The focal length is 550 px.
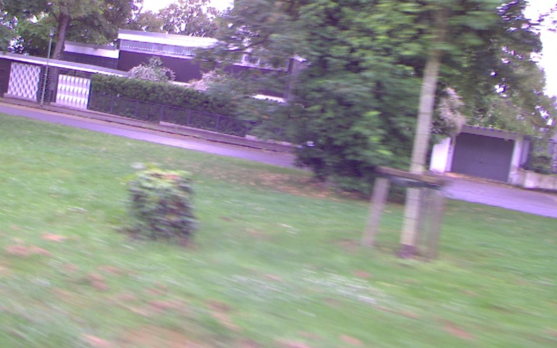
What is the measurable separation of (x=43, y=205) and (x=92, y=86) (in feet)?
104

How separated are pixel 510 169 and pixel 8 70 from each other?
114ft

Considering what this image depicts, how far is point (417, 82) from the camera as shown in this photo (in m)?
12.2

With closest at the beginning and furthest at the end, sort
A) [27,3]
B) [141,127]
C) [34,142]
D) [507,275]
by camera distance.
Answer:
[507,275]
[34,142]
[27,3]
[141,127]

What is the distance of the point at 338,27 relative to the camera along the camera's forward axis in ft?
39.9

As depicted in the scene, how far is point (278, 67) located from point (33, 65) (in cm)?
3751

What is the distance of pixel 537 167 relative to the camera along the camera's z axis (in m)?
26.0

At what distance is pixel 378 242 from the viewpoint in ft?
24.1

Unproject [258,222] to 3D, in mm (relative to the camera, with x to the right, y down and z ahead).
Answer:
(-303, 667, 8065)

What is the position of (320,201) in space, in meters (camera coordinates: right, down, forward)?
(0.78, 0.50, 10.63)

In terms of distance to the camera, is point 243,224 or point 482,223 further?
point 482,223

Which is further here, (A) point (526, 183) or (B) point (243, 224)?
(A) point (526, 183)

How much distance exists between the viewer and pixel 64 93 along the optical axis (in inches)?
1496

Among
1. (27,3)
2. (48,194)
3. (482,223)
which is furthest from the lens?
(27,3)

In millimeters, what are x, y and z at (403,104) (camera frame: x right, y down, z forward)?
(2680, -1436, 11956)

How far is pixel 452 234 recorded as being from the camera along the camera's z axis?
349 inches

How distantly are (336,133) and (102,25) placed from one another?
3678cm

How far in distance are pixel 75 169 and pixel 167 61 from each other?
1259 inches

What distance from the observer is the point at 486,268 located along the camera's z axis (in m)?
6.83

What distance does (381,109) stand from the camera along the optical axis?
11.8 m

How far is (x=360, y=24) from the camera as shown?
11.4 meters

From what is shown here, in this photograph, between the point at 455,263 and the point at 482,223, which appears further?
the point at 482,223

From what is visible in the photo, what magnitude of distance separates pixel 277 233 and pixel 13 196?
3.58 metres
